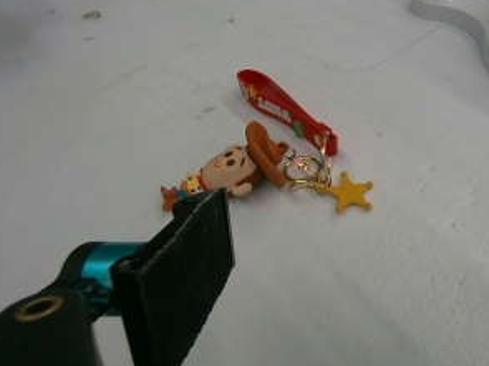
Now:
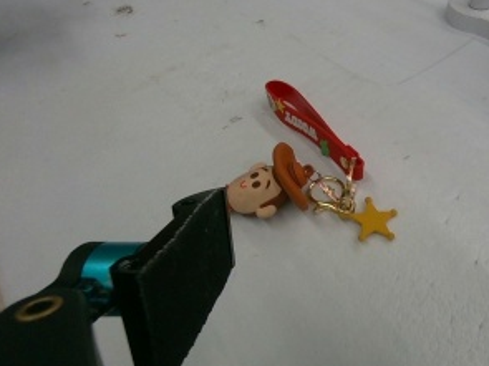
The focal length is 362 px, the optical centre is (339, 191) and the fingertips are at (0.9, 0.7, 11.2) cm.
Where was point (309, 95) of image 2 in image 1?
[281, 82]
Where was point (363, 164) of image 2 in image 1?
[337, 140]
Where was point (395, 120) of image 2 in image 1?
[367, 101]
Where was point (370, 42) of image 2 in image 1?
[339, 33]
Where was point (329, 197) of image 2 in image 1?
[304, 173]
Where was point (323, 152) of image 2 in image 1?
[297, 134]
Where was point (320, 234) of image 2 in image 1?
[297, 209]
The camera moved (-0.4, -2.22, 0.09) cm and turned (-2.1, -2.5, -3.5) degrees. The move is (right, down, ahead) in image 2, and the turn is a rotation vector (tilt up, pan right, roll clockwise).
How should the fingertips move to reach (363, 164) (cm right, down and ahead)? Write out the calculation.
In image 1: (337, 140)
Lens distortion: small
Without the rotation = (337, 140) rotated by (2.1, 2.5, 3.5) degrees = (356, 127)
Disparity in y = 127 - 164 = -37 px
Pixels from centre = 127 - 191 = -64 px
Depth = (focal length * move down - pixels from centre * move ahead) / disparity = (362 * (-2.22) - (-64) * 0.09) / (-37) = (-803.64 - (-5.76)) / (-37) = -797.88 / (-37) = 21.6 cm
Right of the camera = (x - centre x) * depth / focal length = (363 - 339) * 21.6 / 362 = 1.4 cm
Down from the camera = (y - centre y) * depth / focal length = (164 - 191) * 21.6 / 362 = -1.6 cm
Offset = (right, down, depth) - fingertips = (1.4, -1.6, 21.6) - (0.9, 0.7, 11.2) = (0.5, -2.3, 10.4) cm
Would closing now pinch that exact spot? no
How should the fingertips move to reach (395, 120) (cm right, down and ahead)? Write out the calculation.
In image 1: (367, 101)
Lens distortion: small
Without the rotation = (367, 101) rotated by (2.1, 2.5, 3.5) degrees = (389, 89)
Disparity in y = 89 - 120 = -31 px
Pixels from centre = 89 - 191 = -102 px
Depth = (focal length * move down - pixels from centre * move ahead) / disparity = (362 * (-2.22) - (-102) * 0.09) / (-31) = (-803.64 - (-9.18)) / (-31) = -794.46 / (-31) = 25.6 cm
Right of the camera = (x - centre x) * depth / focal length = (395 - 339) * 25.6 / 362 = 4.0 cm
Down from the camera = (y - centre y) * depth / focal length = (120 - 191) * 25.6 / 362 = -5.0 cm
Offset = (right, down, depth) - fingertips = (4.0, -5.0, 25.6) - (0.9, 0.7, 11.2) = (3.1, -5.7, 14.4) cm
Would closing now pinch that exact spot? no
